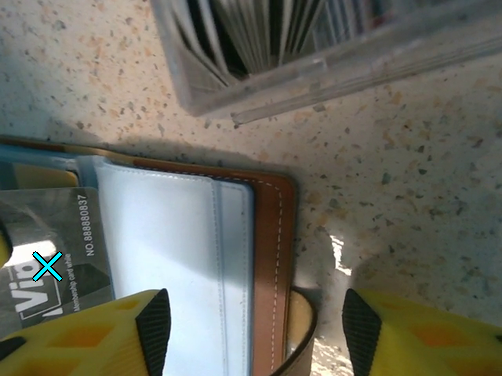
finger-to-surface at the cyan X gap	3.4 in
